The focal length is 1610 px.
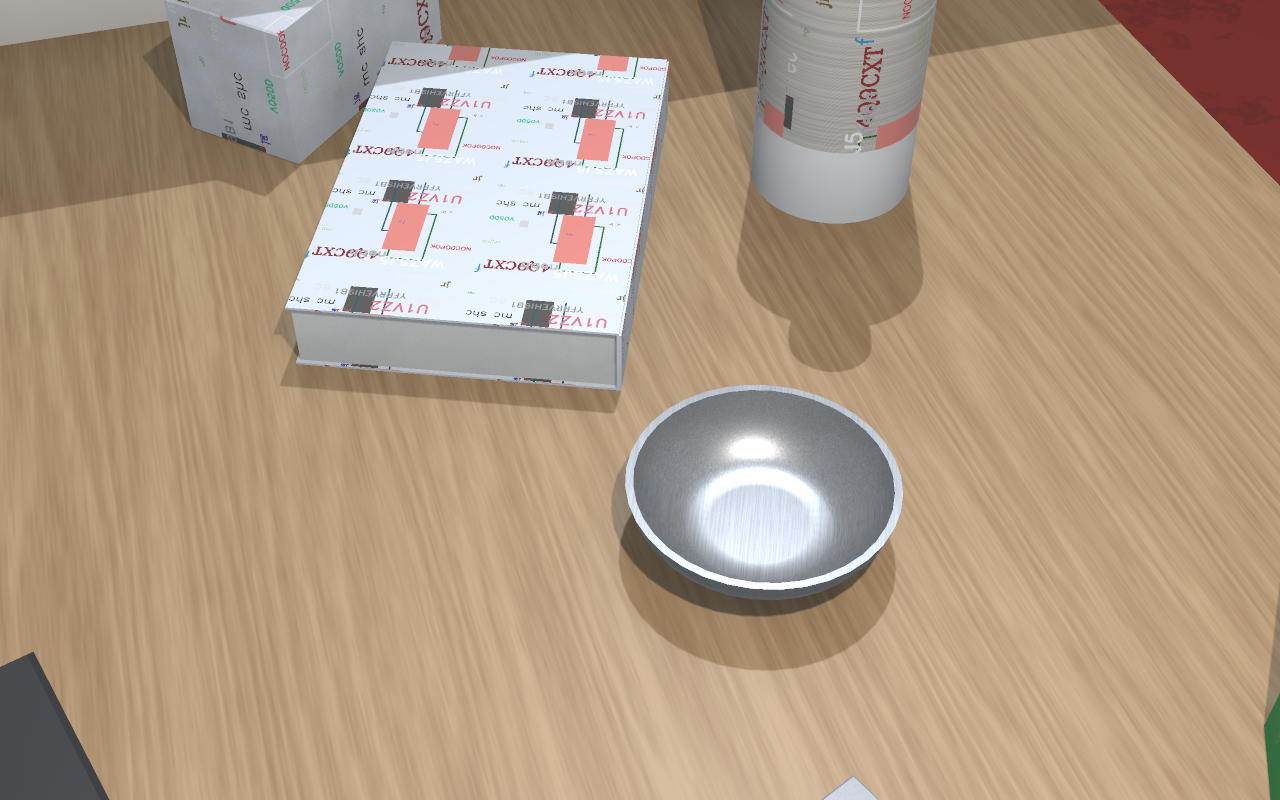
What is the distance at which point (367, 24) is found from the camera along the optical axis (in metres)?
0.794

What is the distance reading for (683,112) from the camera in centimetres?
81.6

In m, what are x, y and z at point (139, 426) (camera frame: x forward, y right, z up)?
(0.655, -0.203, -0.011)

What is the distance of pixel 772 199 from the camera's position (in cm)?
76.1

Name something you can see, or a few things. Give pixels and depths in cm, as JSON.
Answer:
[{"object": "bowl", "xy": [763, 491], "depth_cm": 62.7}]

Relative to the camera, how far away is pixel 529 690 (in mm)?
564

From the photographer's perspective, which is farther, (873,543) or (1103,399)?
(1103,399)

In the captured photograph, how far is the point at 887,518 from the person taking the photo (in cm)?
59.2

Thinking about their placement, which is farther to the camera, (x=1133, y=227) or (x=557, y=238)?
(x=1133, y=227)

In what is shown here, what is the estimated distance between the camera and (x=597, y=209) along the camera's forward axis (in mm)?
707

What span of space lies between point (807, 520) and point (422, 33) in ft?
1.224

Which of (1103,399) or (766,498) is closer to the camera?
(766,498)

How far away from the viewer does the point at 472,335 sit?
0.662 m

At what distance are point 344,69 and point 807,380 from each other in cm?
28.7

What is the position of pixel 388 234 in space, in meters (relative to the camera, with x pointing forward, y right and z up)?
(0.694, -0.108, 0.071)

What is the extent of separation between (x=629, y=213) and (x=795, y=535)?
0.175m

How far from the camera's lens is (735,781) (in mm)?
539

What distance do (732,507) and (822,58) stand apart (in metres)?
0.206
